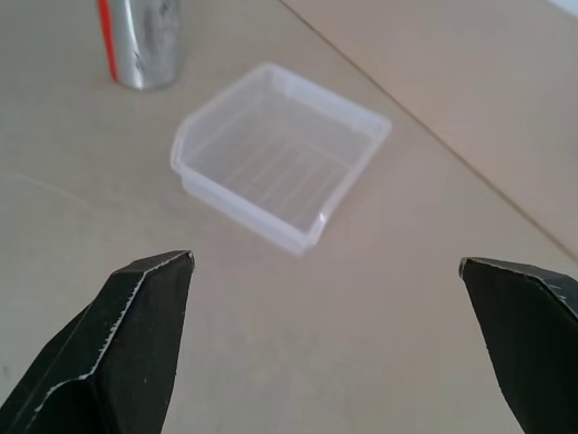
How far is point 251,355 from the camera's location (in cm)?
22.4

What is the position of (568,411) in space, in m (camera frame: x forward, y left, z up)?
(0.068, -0.045, -0.031)

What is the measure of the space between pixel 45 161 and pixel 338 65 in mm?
269

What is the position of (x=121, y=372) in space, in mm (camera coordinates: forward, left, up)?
(64, 25, -23)

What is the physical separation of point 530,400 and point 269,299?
0.586 ft

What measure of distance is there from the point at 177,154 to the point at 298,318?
13.1 cm

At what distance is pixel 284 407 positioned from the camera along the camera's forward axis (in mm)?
210

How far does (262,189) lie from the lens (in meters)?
0.30

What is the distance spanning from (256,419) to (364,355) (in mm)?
67

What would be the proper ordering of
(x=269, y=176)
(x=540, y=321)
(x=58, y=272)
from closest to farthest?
(x=540, y=321) < (x=58, y=272) < (x=269, y=176)

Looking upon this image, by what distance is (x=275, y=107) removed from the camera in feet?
1.06

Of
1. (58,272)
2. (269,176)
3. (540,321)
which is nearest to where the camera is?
(540,321)

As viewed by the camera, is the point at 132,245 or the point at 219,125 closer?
the point at 132,245

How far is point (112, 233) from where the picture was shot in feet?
0.83

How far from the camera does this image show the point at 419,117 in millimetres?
387

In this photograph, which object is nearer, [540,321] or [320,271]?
[540,321]

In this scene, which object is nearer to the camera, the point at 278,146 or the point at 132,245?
the point at 132,245

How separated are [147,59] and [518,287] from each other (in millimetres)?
309

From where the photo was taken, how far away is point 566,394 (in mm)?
68

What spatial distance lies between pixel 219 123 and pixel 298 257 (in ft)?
0.42

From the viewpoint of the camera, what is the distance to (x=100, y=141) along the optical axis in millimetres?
299

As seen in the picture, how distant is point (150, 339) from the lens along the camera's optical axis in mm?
75

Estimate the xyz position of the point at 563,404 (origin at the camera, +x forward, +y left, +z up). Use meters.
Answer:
(0.069, -0.044, -0.030)
